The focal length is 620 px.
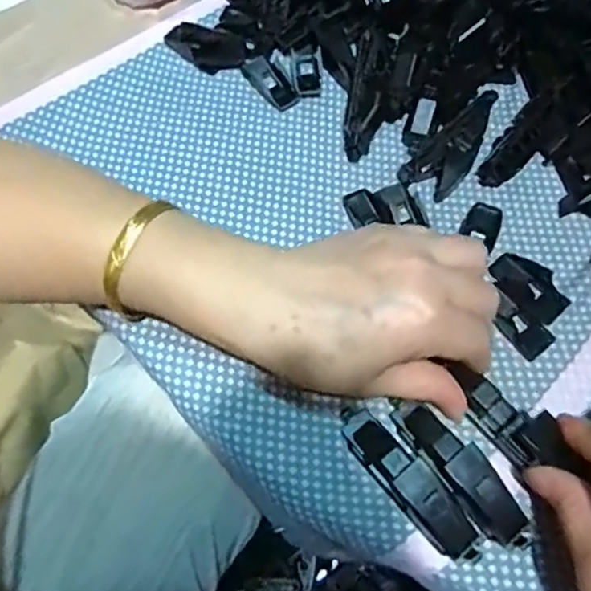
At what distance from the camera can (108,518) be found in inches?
14.69

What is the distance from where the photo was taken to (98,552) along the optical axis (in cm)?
37.8

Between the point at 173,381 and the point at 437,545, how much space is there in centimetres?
14.2

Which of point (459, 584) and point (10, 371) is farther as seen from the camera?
point (10, 371)

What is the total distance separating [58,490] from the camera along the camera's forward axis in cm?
39.6

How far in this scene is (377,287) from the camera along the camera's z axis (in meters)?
0.246

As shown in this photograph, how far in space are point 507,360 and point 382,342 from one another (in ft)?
0.311

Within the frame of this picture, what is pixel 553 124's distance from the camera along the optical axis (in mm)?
342

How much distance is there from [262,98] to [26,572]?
1.042 feet

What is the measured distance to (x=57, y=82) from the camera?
0.374 meters

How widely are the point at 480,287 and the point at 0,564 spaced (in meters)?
0.334

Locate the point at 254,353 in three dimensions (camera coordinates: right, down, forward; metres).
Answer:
(-0.017, 0.024, 0.263)

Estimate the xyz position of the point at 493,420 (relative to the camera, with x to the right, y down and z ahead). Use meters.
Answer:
(0.092, 0.058, 0.290)

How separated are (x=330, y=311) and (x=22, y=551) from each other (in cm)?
27.4

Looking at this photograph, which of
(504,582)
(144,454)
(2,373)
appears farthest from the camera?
(2,373)

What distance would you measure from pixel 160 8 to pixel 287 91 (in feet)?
0.351

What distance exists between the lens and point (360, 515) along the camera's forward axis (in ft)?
0.934

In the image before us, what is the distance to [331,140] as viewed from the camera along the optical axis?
36.1cm

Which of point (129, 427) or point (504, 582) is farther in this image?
point (129, 427)

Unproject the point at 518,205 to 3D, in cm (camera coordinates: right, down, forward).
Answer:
(12.5, -5.1, 34.2)

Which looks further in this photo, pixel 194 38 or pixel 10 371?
pixel 10 371

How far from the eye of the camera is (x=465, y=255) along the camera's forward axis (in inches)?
10.51

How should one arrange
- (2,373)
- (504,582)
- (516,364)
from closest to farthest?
(504,582), (516,364), (2,373)
